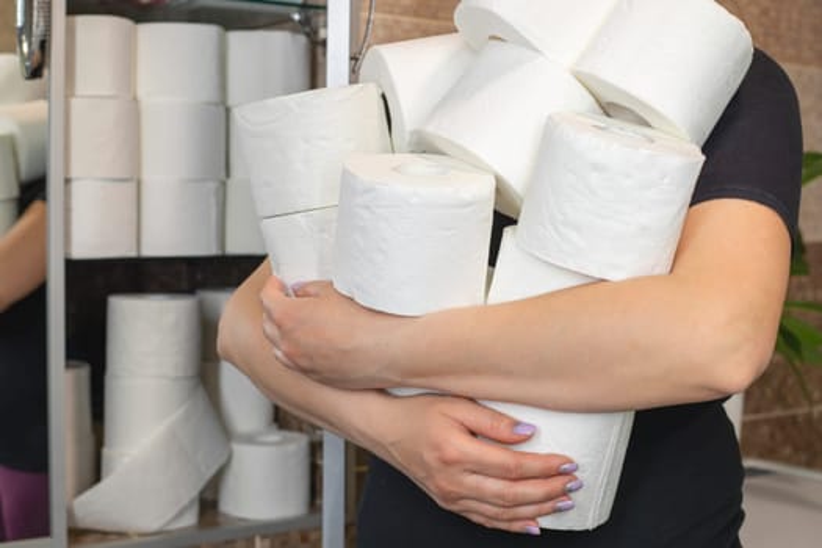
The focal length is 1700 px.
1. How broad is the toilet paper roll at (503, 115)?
The toilet paper roll at (503, 115): about 0.3 feet.
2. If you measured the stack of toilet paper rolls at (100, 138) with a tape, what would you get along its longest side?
Roughly 0.9 feet at its longest.
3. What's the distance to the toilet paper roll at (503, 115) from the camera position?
I'd say 4.1 feet.
